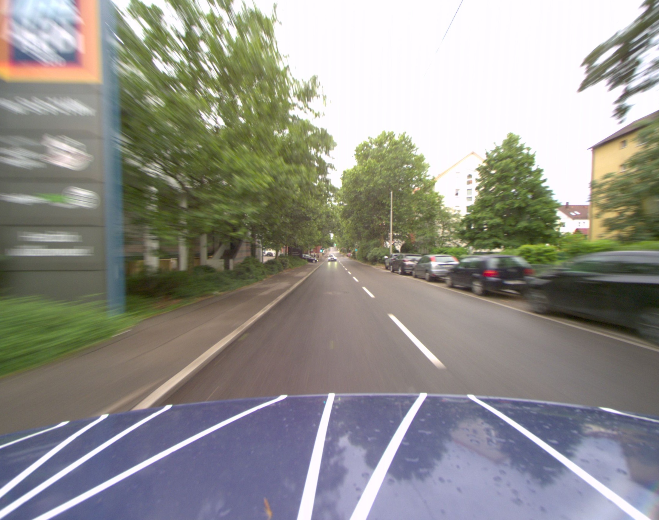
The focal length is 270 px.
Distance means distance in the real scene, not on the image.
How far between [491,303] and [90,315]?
10580 millimetres

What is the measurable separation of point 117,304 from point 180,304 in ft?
8.47

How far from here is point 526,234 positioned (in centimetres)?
2632

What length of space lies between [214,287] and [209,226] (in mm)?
4019

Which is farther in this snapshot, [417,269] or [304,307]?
[417,269]

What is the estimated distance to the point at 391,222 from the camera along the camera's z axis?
34.8 m

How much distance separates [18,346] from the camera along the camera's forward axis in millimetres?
3722

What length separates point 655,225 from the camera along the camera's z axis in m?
14.9

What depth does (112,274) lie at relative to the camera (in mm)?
5764

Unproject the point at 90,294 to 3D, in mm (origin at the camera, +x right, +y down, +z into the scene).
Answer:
(-4859, 707, 5598)

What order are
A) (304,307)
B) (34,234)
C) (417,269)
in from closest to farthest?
(34,234), (304,307), (417,269)

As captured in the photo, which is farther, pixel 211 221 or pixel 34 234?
pixel 211 221

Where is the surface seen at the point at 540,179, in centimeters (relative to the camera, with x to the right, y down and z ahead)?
(2101, -803, 2666)

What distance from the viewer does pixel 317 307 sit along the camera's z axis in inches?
342

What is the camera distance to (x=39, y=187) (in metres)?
5.47

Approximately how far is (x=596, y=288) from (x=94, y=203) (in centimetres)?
988

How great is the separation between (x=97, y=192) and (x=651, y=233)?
27197 millimetres

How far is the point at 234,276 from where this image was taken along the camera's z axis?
13.5m

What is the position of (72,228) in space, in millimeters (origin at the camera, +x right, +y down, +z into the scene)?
(-5141, -633, 5514)

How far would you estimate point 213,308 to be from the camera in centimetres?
820

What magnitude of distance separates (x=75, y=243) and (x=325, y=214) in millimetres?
12535

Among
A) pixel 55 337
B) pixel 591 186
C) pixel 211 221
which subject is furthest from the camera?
pixel 591 186

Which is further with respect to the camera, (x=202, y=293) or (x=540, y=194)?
(x=540, y=194)
